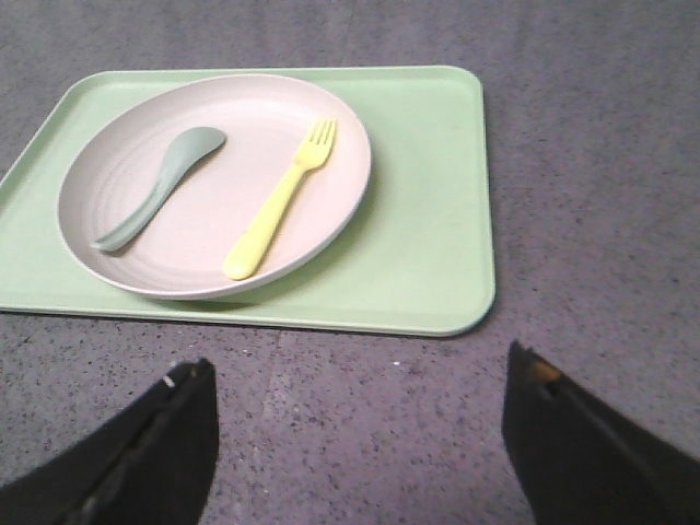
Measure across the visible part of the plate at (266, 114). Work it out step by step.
Physical size ≈ 21.9 cm
Edges: (67, 247), (364, 128)
Size in the image = sqrt((364 - 67)^2 + (247 - 128)^2) = 320 px
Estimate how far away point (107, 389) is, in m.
0.321
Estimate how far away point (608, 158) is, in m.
0.397
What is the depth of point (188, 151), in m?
0.422
